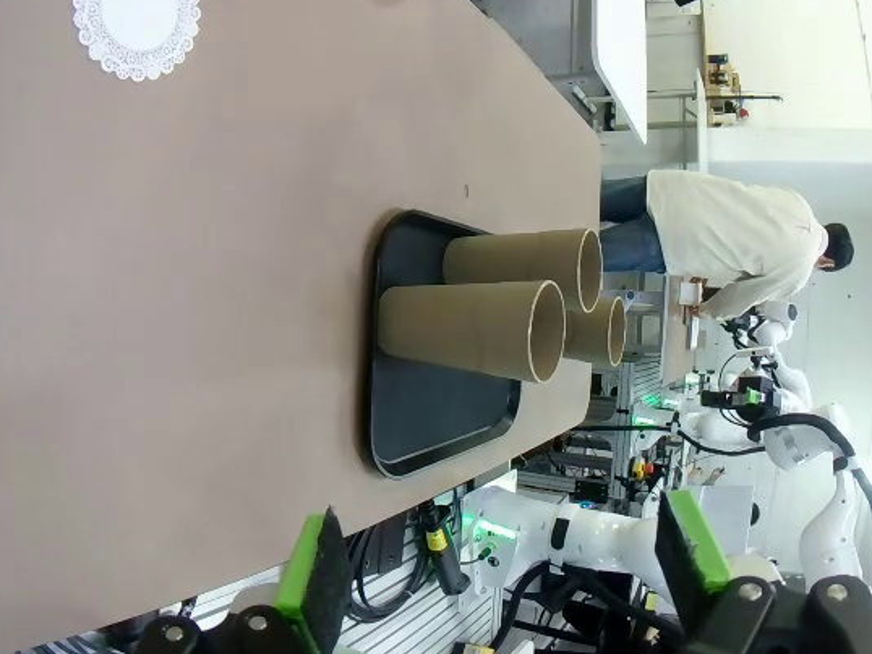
To touch the bare doily near [138, 10], would the camera have to travel farther than the tan cup near [501, 329] is from it? Return JSON.
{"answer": "no"}
A card covers exactly one half of the image, right or left. Which half must it be if the bare doily near [138, 10] is showing? Return JSON.
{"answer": "right"}
